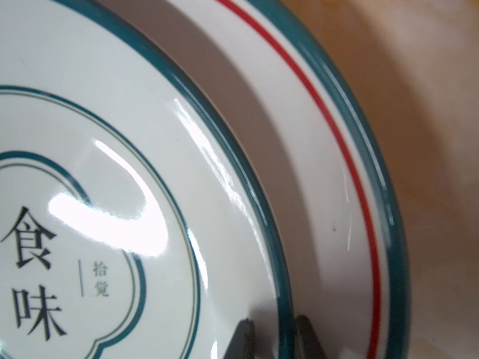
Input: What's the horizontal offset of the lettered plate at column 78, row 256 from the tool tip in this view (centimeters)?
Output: left: 7.1 cm
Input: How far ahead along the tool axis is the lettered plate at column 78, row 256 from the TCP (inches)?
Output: 0.9 in
